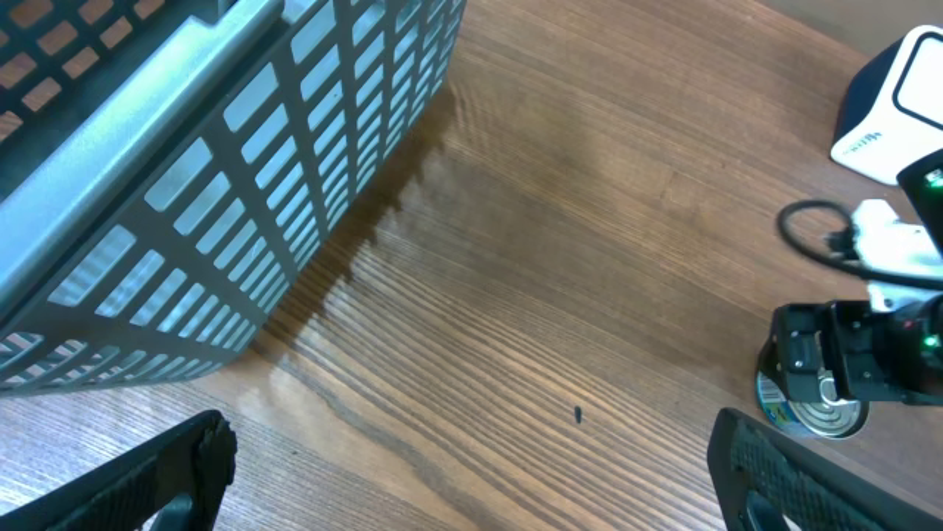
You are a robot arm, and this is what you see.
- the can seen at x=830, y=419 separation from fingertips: 401 mm
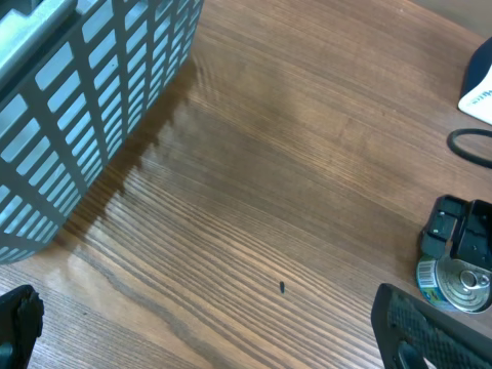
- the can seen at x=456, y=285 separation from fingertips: 384 mm
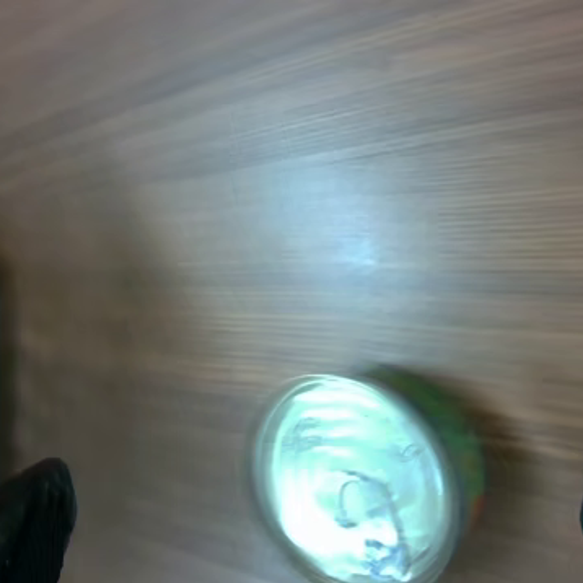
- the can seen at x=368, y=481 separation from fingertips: 81 mm
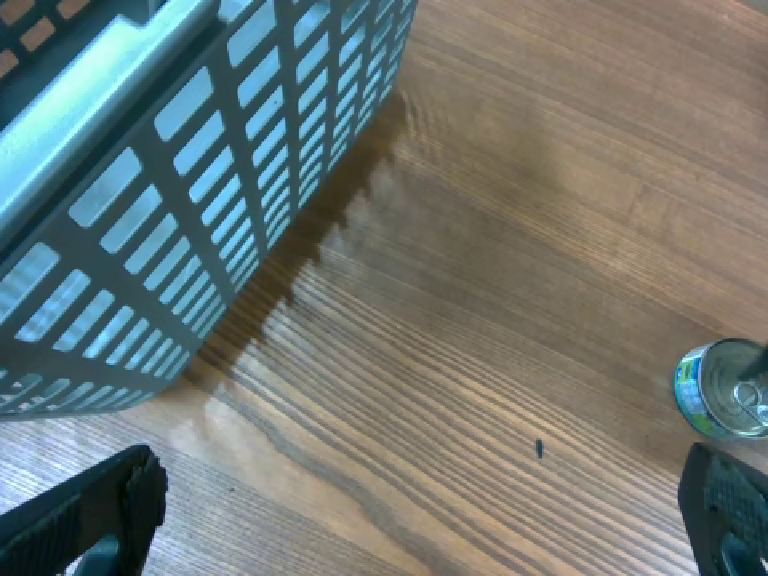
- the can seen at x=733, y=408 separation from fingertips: 350 mm
